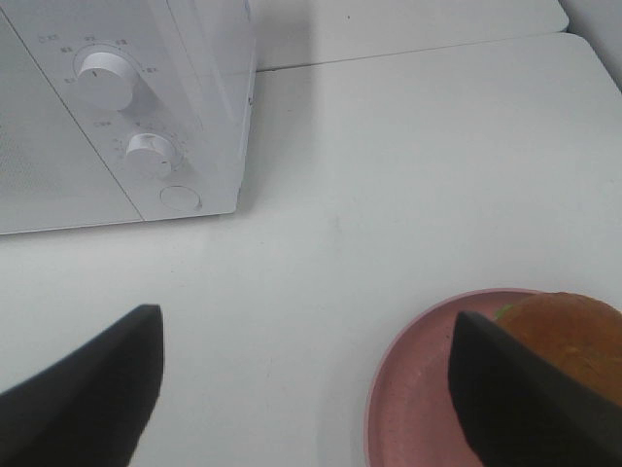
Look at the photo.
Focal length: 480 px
### Could you estimate how far the surface at 219,411 is from the camera (centimetres)? Round it.
37

### How far apart, point to point, are the surface at 576,264 and the surface at 598,355 (centimetres)? Round it.
17

### how far apart the surface at 504,16 and the surface at 606,322
I need it in centimetres. Round it.
48

### Is the surface at 598,355 less than 60 centimetres from the camera?
yep

### Would you say the surface at 257,402 or the surface at 504,16 is farther from the camera?
surface at 504,16

